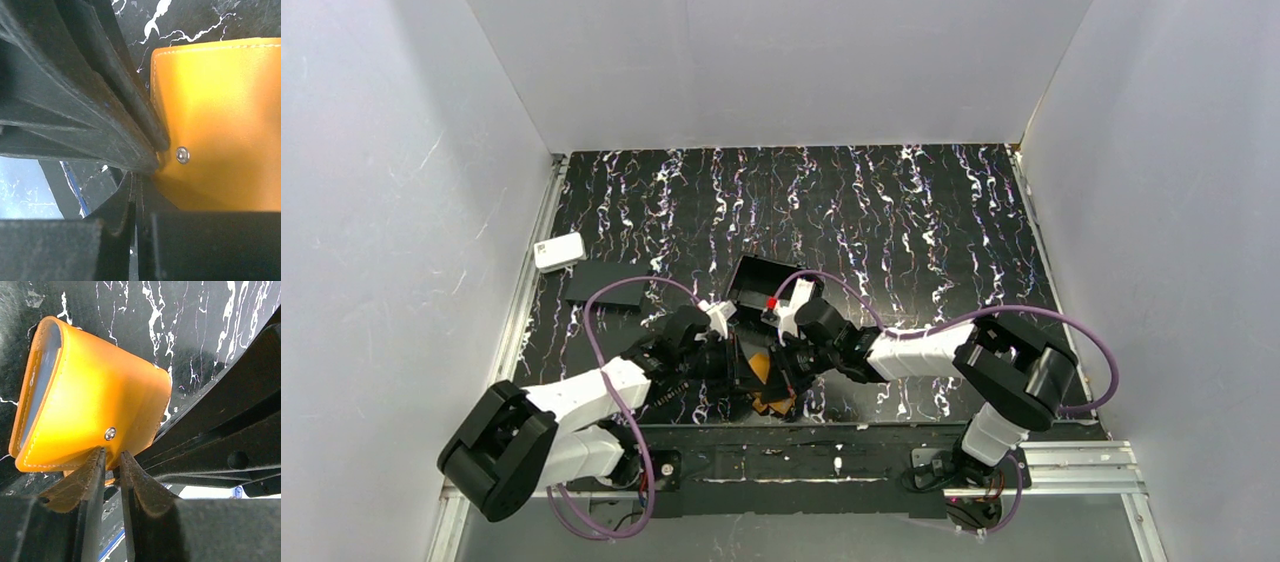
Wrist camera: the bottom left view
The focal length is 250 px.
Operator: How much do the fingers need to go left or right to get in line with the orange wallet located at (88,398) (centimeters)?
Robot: 1.0 cm to the left.
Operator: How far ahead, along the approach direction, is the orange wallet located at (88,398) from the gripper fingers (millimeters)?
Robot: Close to 7 mm.
